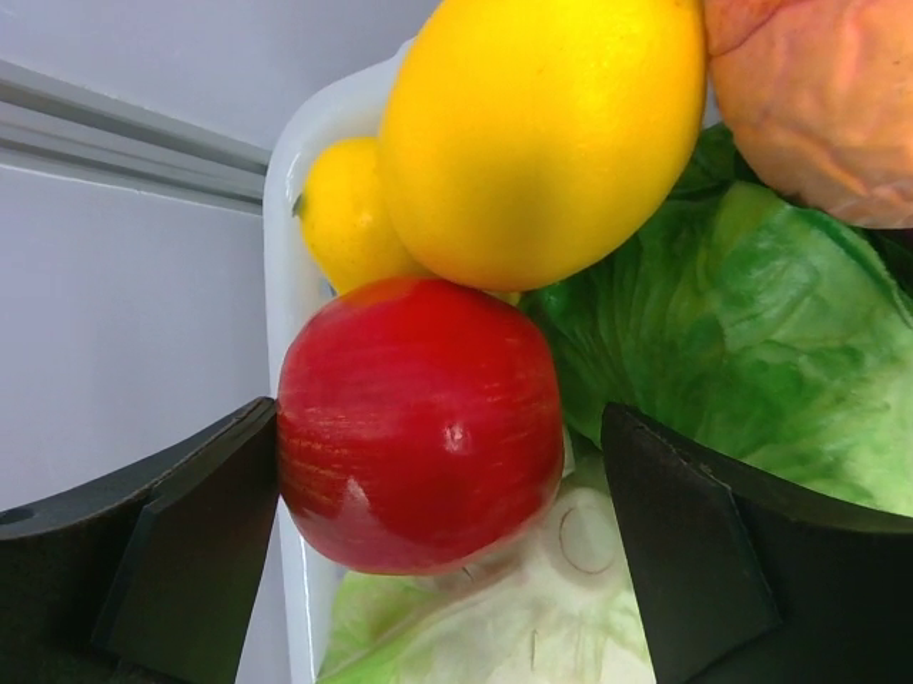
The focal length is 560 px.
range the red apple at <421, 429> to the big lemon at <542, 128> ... 6.2 cm
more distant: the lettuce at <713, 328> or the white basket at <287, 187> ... the white basket
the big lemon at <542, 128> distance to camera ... 10.0 cm
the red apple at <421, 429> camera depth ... 11.5 cm
